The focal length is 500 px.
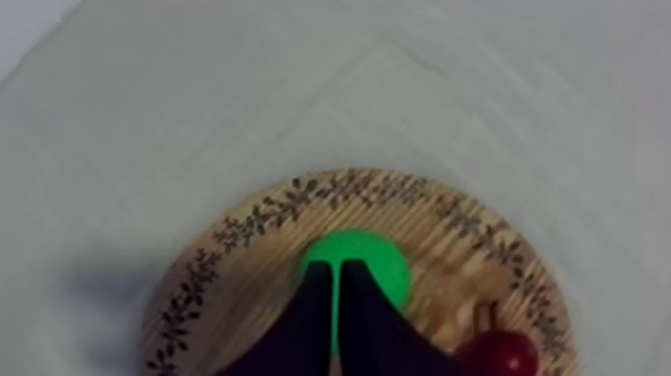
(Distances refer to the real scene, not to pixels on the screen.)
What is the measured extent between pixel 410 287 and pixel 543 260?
0.360 ft

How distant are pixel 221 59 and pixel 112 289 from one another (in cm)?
20.1

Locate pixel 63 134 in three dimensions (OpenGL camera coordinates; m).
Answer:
(-0.224, 0.044, -0.364)

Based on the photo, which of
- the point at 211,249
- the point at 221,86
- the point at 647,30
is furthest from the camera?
the point at 647,30

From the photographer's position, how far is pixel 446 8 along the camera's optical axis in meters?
0.414

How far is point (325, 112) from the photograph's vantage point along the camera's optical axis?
1.261 feet

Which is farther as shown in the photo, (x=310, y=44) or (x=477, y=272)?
(x=310, y=44)

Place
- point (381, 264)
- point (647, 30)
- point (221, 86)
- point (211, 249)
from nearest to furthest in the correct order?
point (381, 264) < point (211, 249) < point (221, 86) < point (647, 30)

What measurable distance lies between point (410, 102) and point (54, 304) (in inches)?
12.82

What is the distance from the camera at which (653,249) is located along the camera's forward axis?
1.215 feet

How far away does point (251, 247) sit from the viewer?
1.139 feet

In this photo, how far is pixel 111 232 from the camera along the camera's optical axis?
352mm

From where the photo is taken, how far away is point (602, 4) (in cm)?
43.0

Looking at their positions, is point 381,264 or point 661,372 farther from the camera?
point 661,372

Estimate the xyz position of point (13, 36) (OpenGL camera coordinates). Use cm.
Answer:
(-27.6, 13.0, -34.7)

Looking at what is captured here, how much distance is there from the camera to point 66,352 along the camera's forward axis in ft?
1.079

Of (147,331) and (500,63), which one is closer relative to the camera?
(147,331)

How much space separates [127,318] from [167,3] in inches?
10.42

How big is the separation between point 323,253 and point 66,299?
20.9 centimetres

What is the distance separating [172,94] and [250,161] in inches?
3.36

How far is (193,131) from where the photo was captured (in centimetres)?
37.3

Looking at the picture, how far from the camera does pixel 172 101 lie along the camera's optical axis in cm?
37.7

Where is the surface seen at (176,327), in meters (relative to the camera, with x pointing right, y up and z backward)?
(-0.112, -0.099, -0.329)
